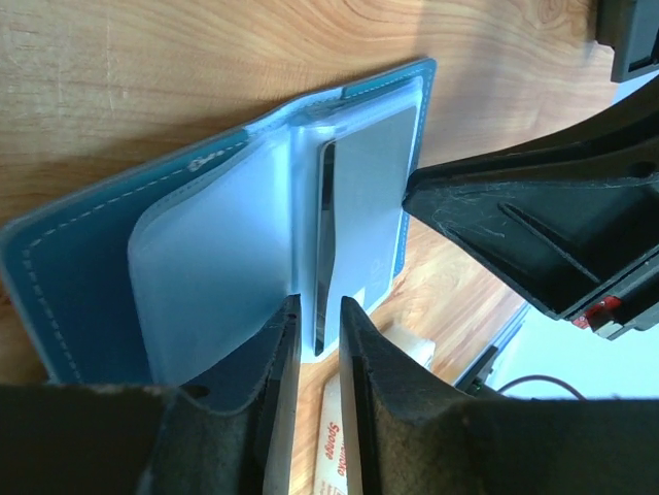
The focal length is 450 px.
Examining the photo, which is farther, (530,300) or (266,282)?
(530,300)

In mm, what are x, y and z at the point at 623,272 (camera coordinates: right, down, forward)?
(109, 9, 165)

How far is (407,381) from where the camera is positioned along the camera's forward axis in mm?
80

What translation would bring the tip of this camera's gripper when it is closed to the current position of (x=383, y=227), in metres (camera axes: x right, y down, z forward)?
(0.025, -0.027, 0.029)

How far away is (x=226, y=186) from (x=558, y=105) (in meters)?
0.351

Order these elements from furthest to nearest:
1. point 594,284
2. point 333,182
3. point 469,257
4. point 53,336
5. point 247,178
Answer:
point 469,257 > point 594,284 > point 333,182 > point 247,178 > point 53,336

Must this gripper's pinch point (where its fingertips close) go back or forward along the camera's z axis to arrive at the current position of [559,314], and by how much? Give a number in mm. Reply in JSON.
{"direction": "forward", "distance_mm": 32}

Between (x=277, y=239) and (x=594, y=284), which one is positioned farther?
(x=594, y=284)

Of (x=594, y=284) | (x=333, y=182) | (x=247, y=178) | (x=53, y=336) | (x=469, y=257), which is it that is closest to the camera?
(x=53, y=336)

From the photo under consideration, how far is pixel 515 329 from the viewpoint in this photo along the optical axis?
73.2 centimetres

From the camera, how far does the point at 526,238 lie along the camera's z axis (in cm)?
17.7

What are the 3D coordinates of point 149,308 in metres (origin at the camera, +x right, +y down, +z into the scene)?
(-0.041, 0.014, 0.100)

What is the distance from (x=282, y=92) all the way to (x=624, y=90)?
0.640 metres

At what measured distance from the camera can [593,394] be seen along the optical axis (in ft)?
2.445

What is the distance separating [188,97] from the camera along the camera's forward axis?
101mm

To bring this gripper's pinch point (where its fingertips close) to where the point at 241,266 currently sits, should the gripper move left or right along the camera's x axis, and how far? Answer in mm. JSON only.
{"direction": "left", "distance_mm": 21}

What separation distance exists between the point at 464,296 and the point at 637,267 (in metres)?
0.221

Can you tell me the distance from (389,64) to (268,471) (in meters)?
0.139

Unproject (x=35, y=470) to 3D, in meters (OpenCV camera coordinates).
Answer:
(-0.020, 0.015, 0.029)

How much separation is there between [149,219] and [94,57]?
1.27 inches

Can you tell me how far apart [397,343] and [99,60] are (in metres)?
0.204

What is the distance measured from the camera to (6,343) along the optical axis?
0.090m

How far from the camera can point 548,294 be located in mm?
186

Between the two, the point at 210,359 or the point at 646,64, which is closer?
the point at 210,359

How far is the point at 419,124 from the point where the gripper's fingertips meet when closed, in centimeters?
8.5

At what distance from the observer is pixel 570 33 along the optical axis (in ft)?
1.034

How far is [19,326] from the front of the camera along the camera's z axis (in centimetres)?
9.0
